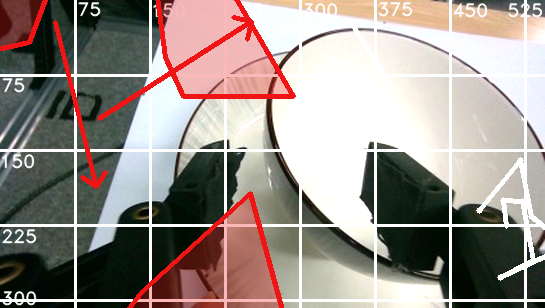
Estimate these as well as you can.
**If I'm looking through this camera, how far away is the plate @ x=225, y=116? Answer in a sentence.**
That's 163 millimetres.

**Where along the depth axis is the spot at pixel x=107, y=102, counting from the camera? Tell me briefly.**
About 939 millimetres.

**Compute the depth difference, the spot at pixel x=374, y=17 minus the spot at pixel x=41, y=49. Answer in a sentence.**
Depth difference is -623 millimetres.

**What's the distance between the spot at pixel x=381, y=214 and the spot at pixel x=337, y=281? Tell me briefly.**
About 62 millimetres, straight-line.

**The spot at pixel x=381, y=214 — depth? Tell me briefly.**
Approximately 90 millimetres.

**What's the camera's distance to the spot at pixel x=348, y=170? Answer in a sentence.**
It's roughly 169 millimetres from the lens.

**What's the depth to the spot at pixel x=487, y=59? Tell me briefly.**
264 millimetres, roughly.

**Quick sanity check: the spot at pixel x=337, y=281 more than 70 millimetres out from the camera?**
Yes

